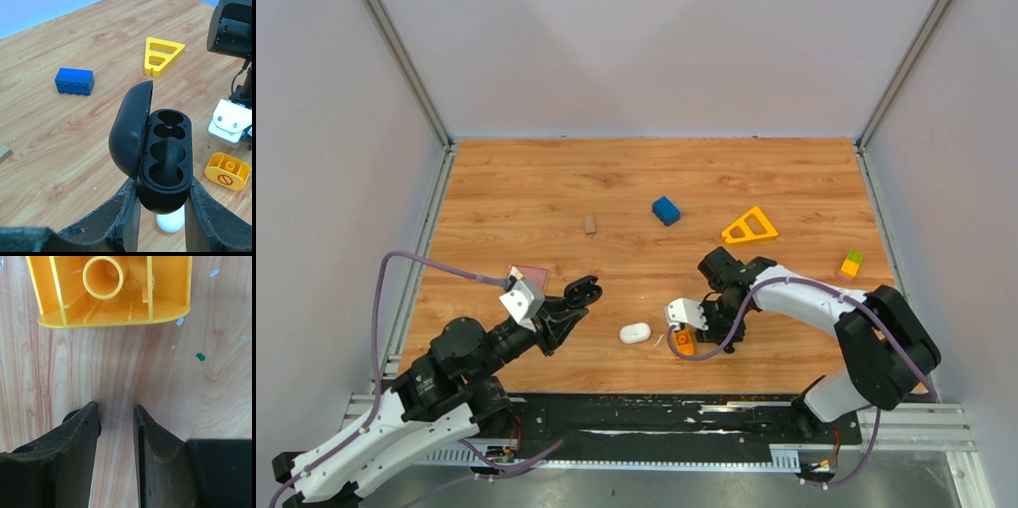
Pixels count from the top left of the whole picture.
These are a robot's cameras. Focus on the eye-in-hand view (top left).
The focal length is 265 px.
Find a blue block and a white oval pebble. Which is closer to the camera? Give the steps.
Blue block: pixel (74, 80), depth ≈ 49.6 cm
White oval pebble: pixel (171, 221), depth ≈ 35.4 cm
Depths: 35.4 < 49.6
Closer: white oval pebble
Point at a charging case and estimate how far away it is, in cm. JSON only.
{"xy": [162, 198], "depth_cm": 10.6}
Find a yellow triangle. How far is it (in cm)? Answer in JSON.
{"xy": [162, 53], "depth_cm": 60.0}
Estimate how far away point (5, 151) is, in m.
0.414
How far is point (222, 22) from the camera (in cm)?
30.0
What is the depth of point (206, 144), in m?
0.468
